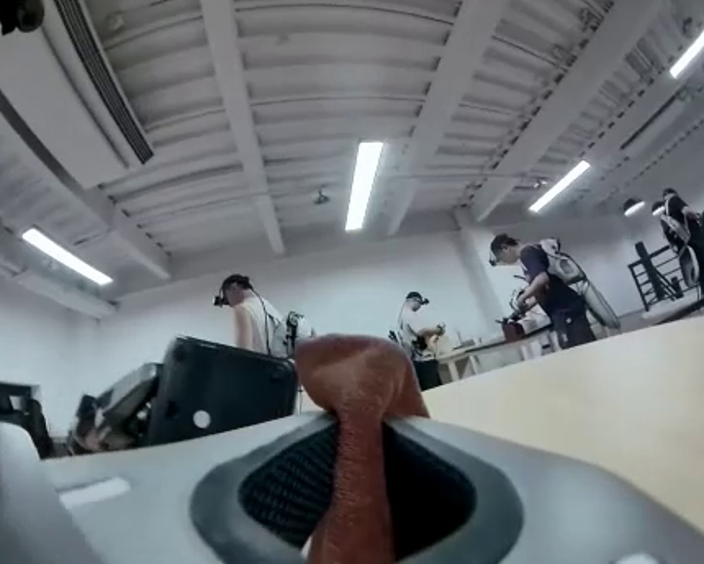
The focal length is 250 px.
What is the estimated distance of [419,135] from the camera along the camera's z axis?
2367 millimetres

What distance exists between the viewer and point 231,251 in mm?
3552

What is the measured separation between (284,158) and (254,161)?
402mm

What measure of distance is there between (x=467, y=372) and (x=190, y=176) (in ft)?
13.237

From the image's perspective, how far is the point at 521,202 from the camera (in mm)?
4288

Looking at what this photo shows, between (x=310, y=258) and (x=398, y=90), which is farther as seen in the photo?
(x=310, y=258)

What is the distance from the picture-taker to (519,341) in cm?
159.1

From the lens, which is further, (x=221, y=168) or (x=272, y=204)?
(x=272, y=204)

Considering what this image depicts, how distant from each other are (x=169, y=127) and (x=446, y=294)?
3980mm

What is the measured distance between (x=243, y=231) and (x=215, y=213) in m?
0.558

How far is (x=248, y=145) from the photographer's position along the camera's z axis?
191.6 cm

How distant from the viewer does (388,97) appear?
199.1 centimetres

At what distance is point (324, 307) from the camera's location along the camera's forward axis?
3.465 m

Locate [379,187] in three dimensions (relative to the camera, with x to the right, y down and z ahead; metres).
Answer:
(0.359, -1.277, 3.227)

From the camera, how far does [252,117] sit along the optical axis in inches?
73.81

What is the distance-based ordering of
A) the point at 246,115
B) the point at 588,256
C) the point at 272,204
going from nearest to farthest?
the point at 246,115
the point at 272,204
the point at 588,256

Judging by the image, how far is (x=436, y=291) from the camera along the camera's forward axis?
3.724m

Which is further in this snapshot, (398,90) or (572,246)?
(572,246)

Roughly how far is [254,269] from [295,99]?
7.794ft

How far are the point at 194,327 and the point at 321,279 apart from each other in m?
1.989

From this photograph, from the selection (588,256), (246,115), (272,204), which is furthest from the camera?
(588,256)

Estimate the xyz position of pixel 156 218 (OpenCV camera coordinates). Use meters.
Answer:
(-2.407, -0.791, 2.574)

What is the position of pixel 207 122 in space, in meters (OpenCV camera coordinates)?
(-1.259, -1.388, 1.779)
